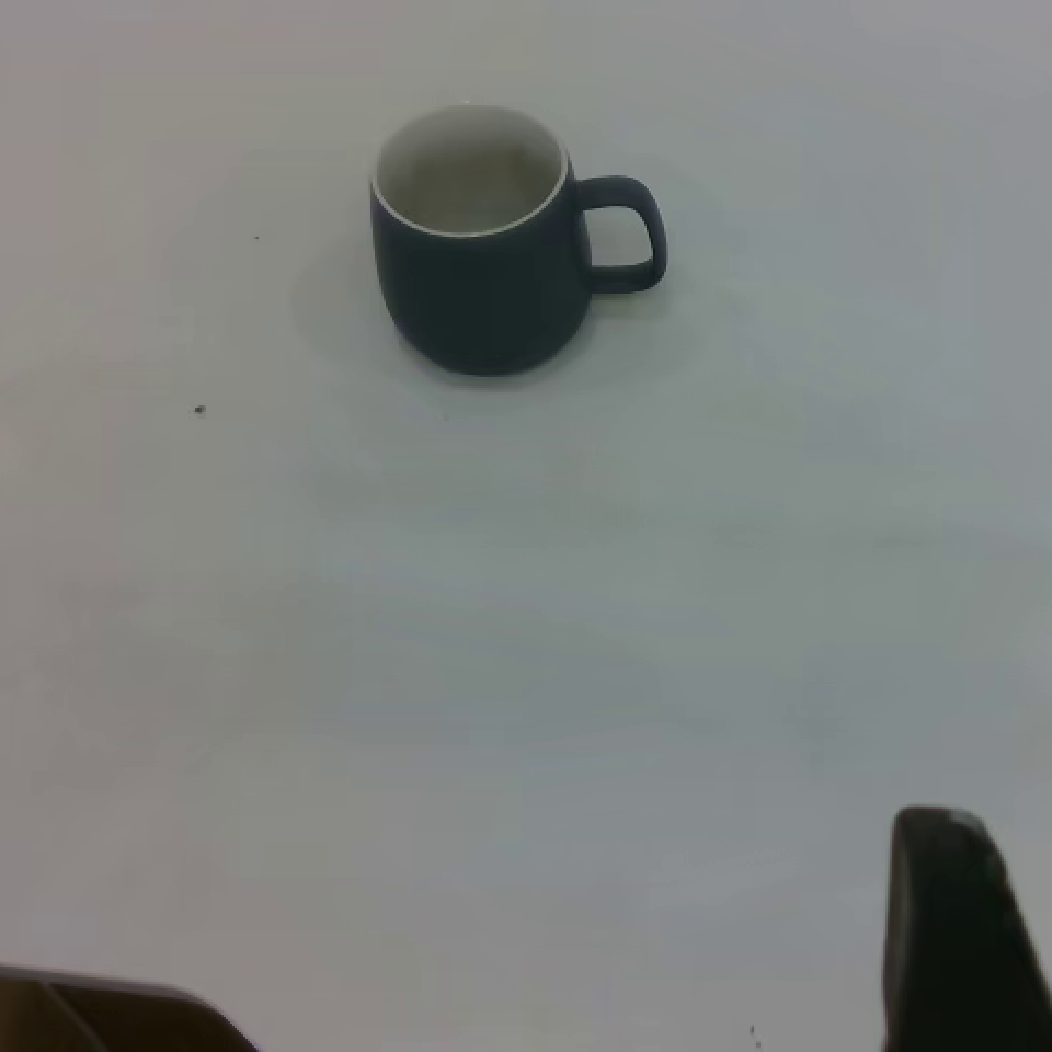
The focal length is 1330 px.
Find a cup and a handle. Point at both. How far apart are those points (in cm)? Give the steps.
Cup: pixel (489, 275), depth ≈ 54.2 cm
Handle: pixel (610, 191), depth ≈ 58.2 cm
Difference in the image plane ≈ 6.5 cm
Depth difference = 58.2 − 54.2 = 4.0 cm
Straight-line distance = √(difference in the image plane² + depth difference²) = √(6.5² + 4.0²) = 7.6 cm
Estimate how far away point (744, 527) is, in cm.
55.3
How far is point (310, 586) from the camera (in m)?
0.540
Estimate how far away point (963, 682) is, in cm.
51.4
